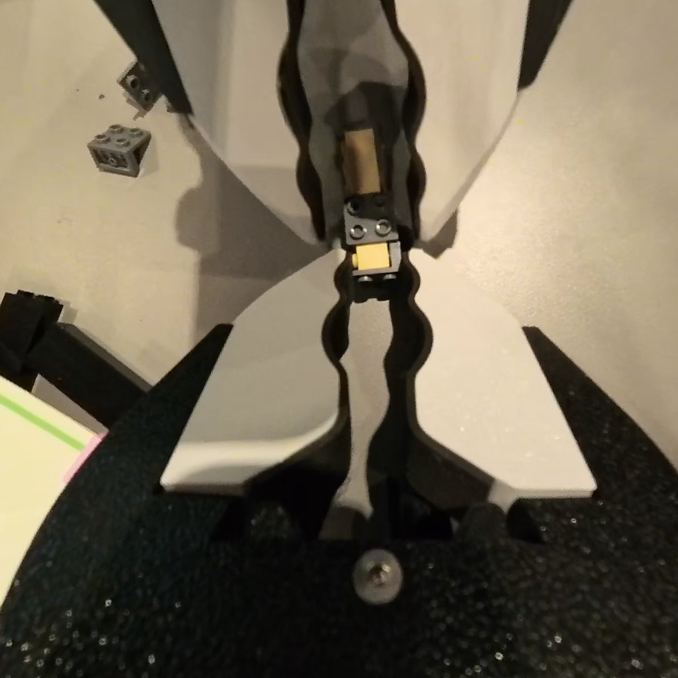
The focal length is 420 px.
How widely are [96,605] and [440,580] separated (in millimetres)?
41

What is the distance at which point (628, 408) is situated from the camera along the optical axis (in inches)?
5.12

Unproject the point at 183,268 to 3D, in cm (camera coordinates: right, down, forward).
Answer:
(-5.5, -2.7, 15.5)

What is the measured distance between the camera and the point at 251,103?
0.091 m

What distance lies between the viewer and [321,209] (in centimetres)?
12.1

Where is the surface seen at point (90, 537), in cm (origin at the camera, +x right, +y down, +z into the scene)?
(-3.3, 2.6, 6.4)

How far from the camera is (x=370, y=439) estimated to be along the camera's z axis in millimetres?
141

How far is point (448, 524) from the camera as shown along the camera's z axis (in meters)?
0.136

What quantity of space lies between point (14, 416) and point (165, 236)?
0.242 ft

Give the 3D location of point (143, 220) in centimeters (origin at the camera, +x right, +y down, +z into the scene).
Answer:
(-7.2, -4.6, 15.8)

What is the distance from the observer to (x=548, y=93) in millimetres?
140

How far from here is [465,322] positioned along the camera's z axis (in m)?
0.094

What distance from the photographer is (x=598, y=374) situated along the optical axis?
13.2 centimetres

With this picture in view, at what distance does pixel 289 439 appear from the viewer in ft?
0.241
